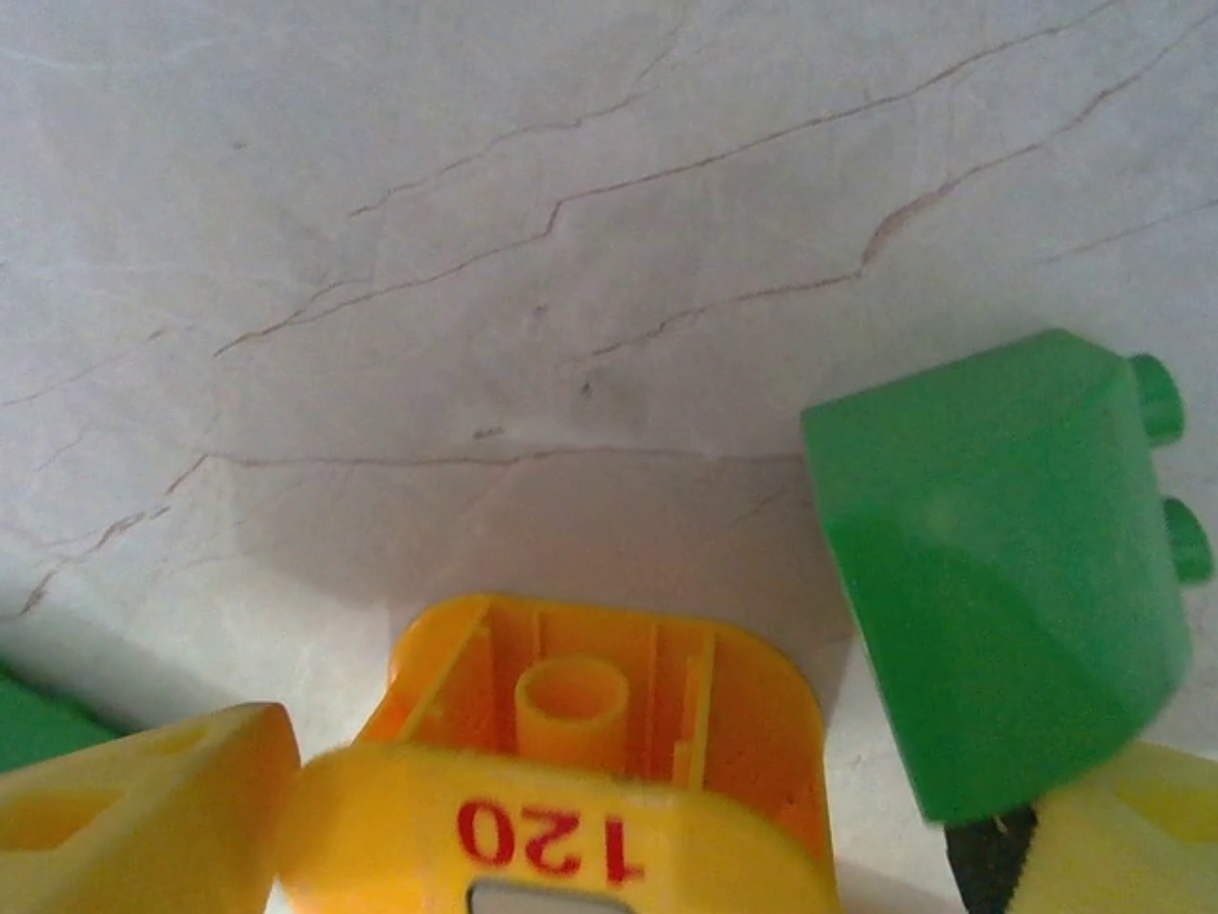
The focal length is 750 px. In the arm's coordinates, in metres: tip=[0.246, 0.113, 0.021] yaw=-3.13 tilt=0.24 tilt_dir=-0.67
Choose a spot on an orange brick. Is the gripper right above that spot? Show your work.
Orange brick: at (609, 753)
Spot straight below the gripper: (612, 741)
Gap right in the image ≈ 0.001 m
Gap up in the image ≈ 0.003 m
Image right, in the arm's axes = (cos(yaw), sin(yaw)) = (cos(-3.13), sin(-3.13)) = (-1.000, -0.012)
Image up, in the arm's axes = (-sin(yaw), cos(yaw)) = (0.012, -1.000)
Move = gap right × image right + gap up × image up = 0.001 × (-1.000, -0.012) + 0.003 × (0.012, -1.000) = (-0.001, -0.003) m
Goal = tip + move = (0.246, 0.113) + (-0.001, -0.003) = (0.245, 0.110) m
Distance to move = √((-0.001)² + (-0.003)²) = 0.003 m
Lined up (within 0.02 m)? 0.003 < 0.02, so yes
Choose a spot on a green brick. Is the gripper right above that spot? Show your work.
Green brick: at (990, 574)
Spot straight below the gripper: (612, 741)
Gap right in the image ≈ 0.035 m
Gap up in the image ≈ 0.034 m
Image right, in the arm's axes = (cos(yaw), sin(yaw)) = (cos(-3.13), sin(-3.13)) = (-1.000, -0.012)
Image up, in the arm's axes = (-sin(yaw), cos(yaw)) = (0.012, -1.000)
Move = gap right × image right + gap up × image up = 0.035 × (-1.000, -0.012) + 0.034 × (0.012, -1.000) = (-0.035, -0.034) m
Goal = tip + move = (0.246, 0.113) + (-0.035, -0.034) = (0.211, 0.079) m
Distance to move = √((-0.035)² + (-0.034)²) = 0.049 m
Lined up (within 0.02 m)? 0.049 ≥ 0.02, so no
